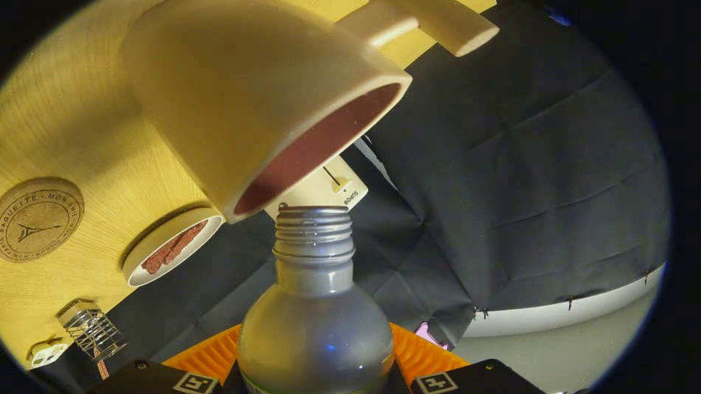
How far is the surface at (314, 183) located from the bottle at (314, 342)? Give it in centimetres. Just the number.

35.2

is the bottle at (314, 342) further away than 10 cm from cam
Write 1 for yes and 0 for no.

0

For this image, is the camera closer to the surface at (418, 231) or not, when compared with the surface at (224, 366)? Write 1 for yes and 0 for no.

0

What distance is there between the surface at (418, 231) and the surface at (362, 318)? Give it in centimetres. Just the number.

108.3

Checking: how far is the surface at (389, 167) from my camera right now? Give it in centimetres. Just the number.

105.8

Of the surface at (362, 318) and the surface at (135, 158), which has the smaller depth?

surface at (362, 318)

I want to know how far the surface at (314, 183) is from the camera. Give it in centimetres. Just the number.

40.5

